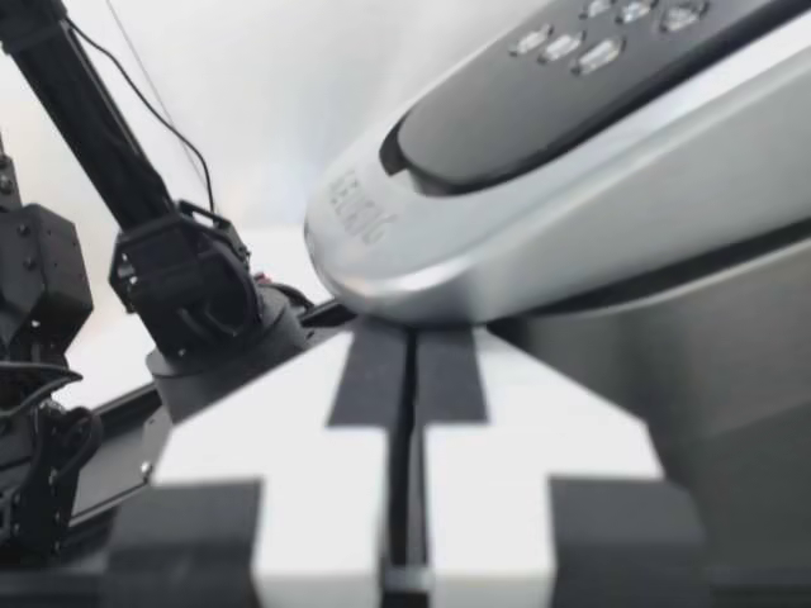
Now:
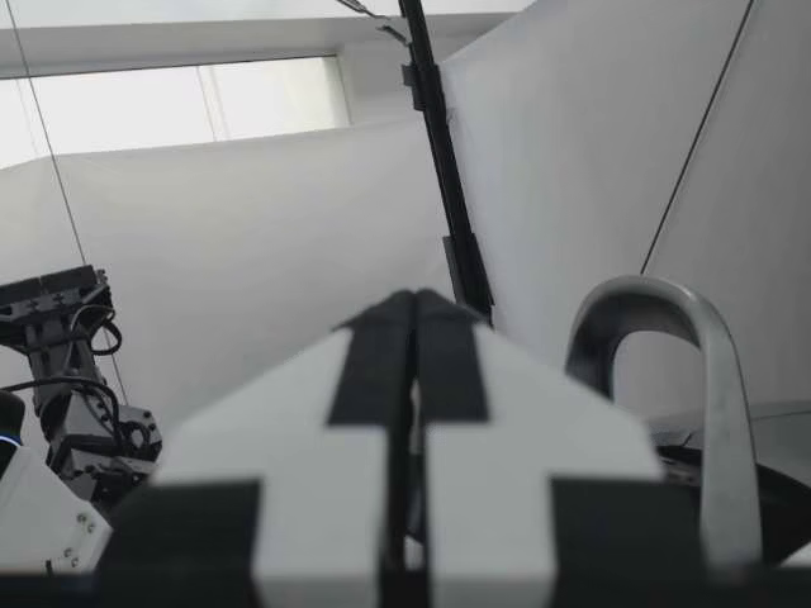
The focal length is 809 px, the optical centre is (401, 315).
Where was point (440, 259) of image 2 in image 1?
out of view
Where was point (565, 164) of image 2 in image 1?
out of view
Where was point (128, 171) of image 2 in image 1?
out of view
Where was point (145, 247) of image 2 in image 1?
out of view
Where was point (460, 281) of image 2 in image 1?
out of view
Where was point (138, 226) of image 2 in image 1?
out of view
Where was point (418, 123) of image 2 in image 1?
out of view
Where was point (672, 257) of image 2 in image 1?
out of view
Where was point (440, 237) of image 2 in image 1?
out of view
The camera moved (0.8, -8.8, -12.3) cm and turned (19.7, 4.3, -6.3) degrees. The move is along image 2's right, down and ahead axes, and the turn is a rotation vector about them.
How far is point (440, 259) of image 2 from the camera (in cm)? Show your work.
In image 1: out of view, so can't triangulate
Depth by eye ~ 101.6 cm
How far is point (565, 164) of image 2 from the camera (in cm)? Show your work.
In image 1: out of view, so can't triangulate
Depth by eye ~ 71.3 cm
